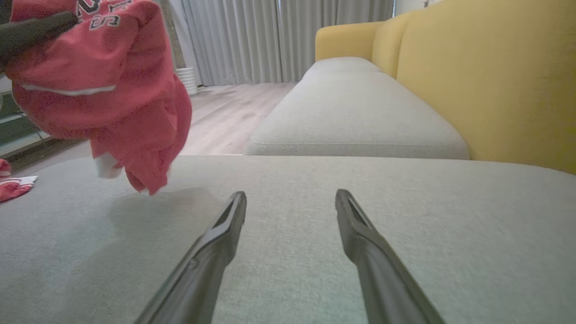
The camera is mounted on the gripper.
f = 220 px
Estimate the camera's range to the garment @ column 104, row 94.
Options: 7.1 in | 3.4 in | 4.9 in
7.1 in
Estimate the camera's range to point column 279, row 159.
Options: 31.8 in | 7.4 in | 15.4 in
15.4 in
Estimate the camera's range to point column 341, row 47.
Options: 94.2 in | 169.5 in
94.2 in
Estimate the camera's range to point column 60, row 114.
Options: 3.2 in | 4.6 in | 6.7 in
6.7 in
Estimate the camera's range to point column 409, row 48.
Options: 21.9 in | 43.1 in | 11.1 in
43.1 in
